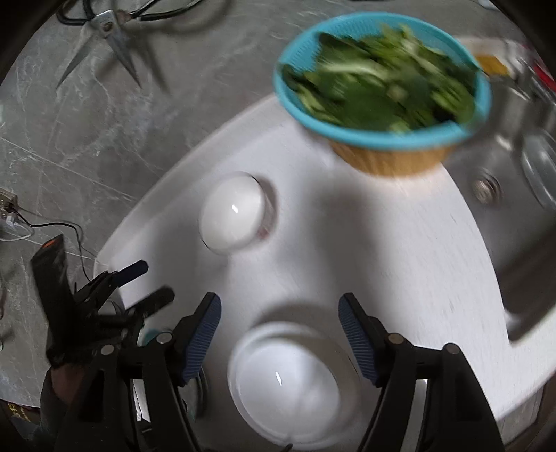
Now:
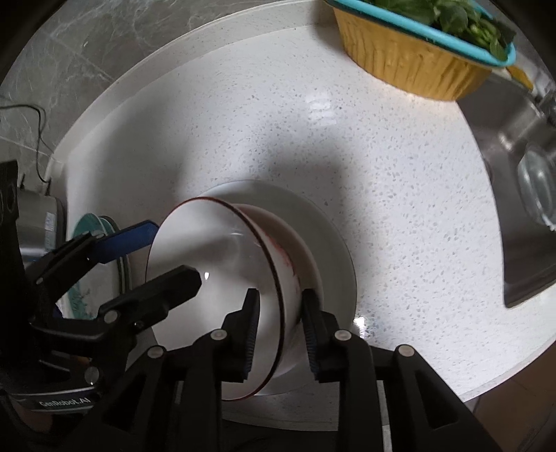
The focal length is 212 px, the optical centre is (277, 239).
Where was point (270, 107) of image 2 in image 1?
[285, 225]
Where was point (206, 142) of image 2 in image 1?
[241, 265]
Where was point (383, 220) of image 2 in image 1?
[395, 310]
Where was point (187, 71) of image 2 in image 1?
[202, 186]
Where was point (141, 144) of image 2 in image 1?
[182, 264]
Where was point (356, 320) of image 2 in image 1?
hidden
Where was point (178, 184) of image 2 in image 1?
[227, 304]
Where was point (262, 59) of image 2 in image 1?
[265, 168]
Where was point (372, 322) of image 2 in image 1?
hidden
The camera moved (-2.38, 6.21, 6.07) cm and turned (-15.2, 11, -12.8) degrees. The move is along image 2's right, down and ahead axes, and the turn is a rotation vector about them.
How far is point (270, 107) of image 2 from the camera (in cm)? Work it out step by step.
Match in image 1: (285, 225)
Lens distortion: too large to triangulate
Depth ≈ 22.6 cm
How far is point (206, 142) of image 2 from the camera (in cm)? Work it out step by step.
Match in image 1: (241, 265)
Lens distortion: too large to triangulate
Depth ≈ 24.1 cm
